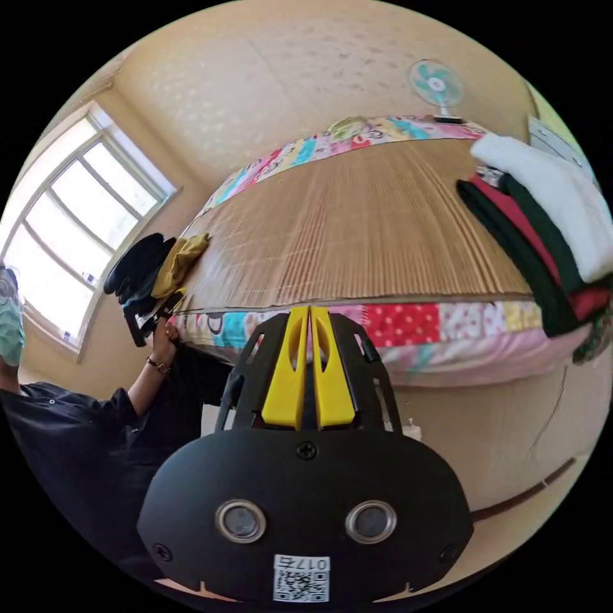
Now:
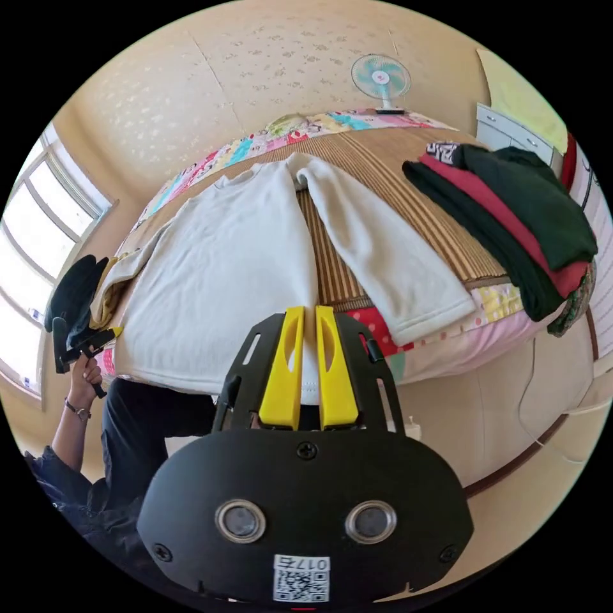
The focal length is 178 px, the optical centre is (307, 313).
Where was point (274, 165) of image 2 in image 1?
[338, 170]
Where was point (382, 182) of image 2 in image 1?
[435, 198]
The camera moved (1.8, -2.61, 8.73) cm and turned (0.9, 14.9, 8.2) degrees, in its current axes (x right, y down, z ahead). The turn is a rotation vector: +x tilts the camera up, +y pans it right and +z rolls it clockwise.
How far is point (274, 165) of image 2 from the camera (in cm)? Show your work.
Match in image 1: (338, 170)
Lens distortion: too large to triangulate
Depth ≈ 50.2 cm
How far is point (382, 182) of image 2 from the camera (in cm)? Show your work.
Match in image 1: (435, 198)
Lens distortion: too large to triangulate
Depth ≈ 37.3 cm
